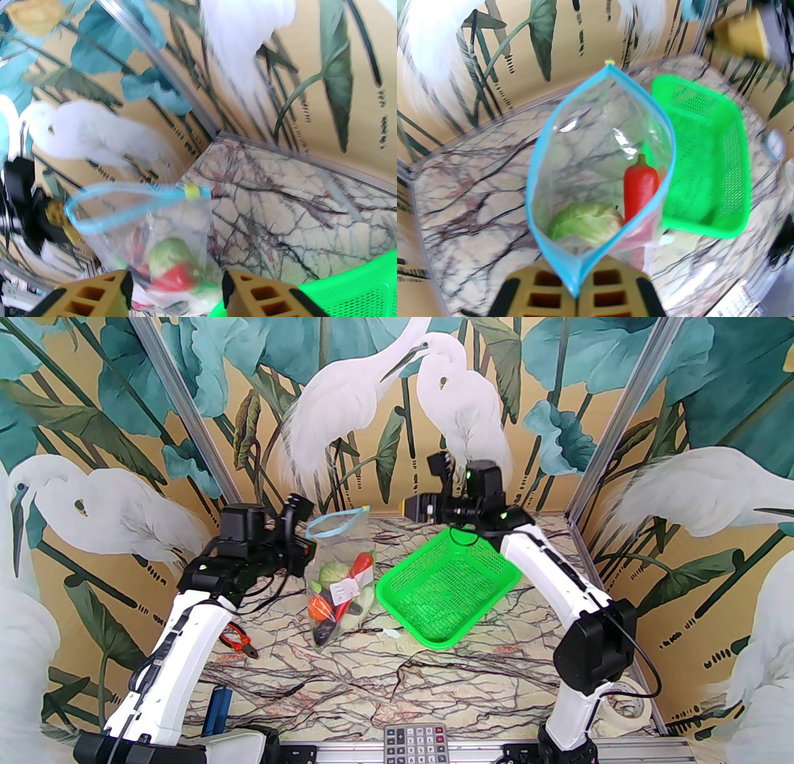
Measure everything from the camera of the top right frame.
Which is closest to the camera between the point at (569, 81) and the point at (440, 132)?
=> The point at (440, 132), I think.
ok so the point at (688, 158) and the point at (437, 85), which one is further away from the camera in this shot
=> Probably the point at (688, 158).
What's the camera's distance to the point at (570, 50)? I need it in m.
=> 0.485 m.
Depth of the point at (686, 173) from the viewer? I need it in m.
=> That's 0.428 m.
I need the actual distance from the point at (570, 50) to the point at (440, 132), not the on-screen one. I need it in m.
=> My estimate is 0.409 m.
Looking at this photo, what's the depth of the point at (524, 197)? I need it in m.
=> About 0.416 m from the camera.
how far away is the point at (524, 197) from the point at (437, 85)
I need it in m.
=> Just about 0.323 m.
